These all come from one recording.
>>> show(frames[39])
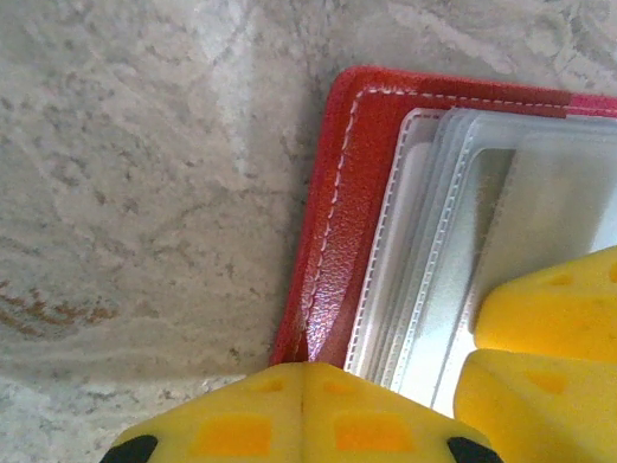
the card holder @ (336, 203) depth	0.078 m
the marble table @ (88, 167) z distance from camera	0.061 m
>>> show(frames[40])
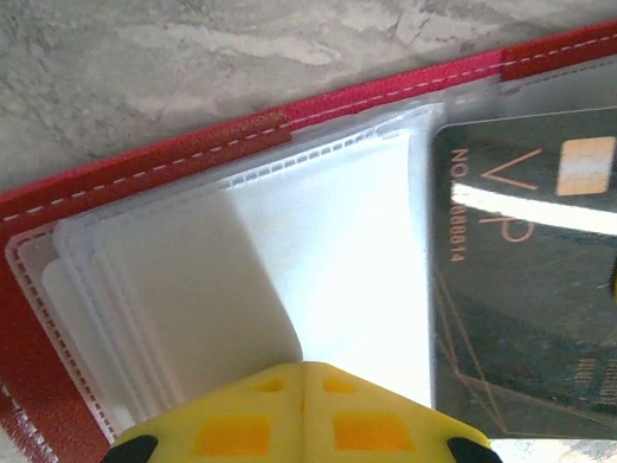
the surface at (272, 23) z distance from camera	0.070 m
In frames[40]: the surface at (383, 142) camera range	0.082 m
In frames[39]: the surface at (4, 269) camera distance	0.061 m
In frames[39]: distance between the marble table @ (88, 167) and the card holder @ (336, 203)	0.038 m
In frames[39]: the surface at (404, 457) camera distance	0.060 m
